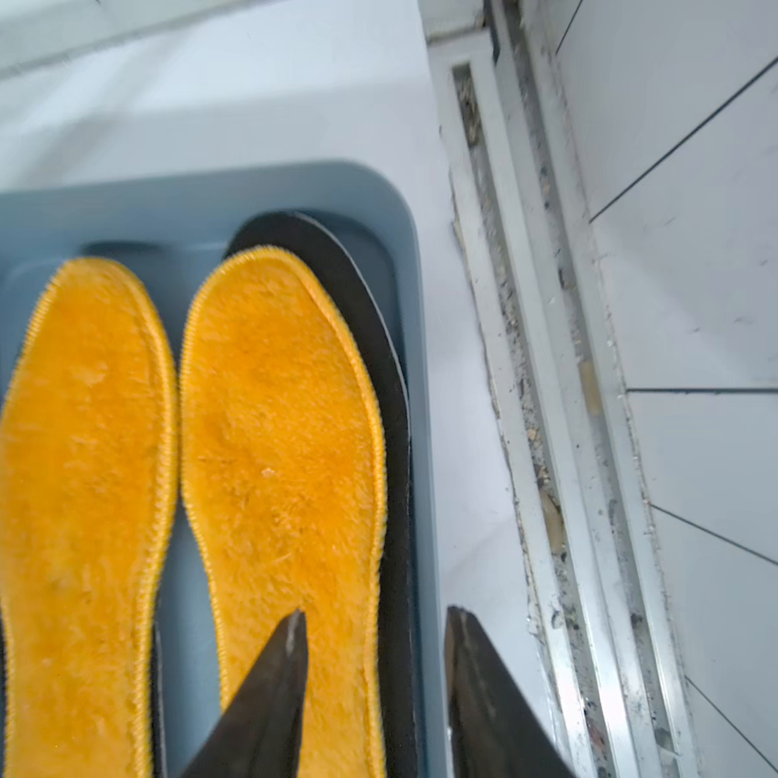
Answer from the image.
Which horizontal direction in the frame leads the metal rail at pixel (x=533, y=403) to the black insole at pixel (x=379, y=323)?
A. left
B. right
A
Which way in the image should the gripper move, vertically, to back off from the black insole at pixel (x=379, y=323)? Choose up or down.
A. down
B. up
A
